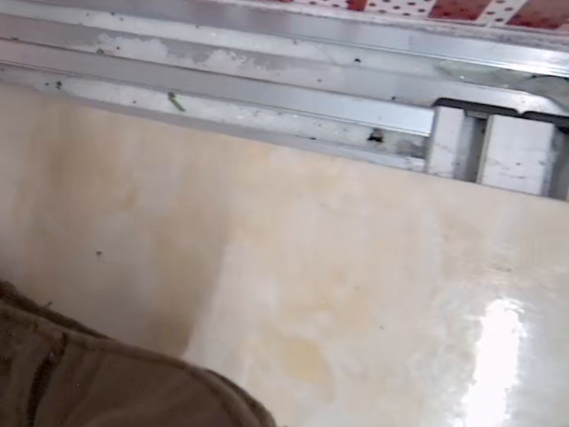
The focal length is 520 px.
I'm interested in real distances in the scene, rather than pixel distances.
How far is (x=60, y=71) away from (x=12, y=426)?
0.467 ft

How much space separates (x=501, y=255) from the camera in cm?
19.8

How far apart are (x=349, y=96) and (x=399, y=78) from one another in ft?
0.085

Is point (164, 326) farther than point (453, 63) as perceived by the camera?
No

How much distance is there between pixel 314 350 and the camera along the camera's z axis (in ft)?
0.633

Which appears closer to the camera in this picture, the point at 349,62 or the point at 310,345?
the point at 310,345

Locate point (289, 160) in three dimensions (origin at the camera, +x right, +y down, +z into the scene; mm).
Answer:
(0, -18, 199)

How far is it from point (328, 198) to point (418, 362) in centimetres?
6.1

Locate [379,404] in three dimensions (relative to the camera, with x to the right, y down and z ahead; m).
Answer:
(0.031, 0.062, 0.192)

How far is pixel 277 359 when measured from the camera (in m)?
0.192

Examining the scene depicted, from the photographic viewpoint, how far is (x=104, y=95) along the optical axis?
21.9cm

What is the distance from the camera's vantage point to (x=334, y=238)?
0.647ft

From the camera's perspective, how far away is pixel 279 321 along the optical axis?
194 mm

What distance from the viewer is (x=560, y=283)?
19.7 cm

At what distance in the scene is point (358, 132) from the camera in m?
0.226

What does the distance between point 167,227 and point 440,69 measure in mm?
129

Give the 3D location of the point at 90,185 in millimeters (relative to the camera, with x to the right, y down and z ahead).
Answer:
(-77, -10, 197)

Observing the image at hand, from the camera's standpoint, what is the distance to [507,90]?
0.237m

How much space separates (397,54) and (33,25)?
0.175 meters

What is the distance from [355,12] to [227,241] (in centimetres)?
12.2

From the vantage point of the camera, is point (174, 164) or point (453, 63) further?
point (453, 63)
